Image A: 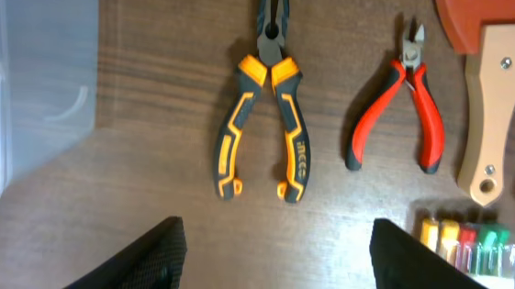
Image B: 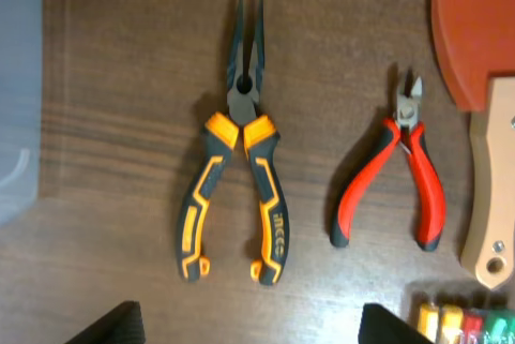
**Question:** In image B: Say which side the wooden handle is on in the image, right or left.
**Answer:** Right

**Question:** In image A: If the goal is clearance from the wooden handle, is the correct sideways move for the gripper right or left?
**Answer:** Left

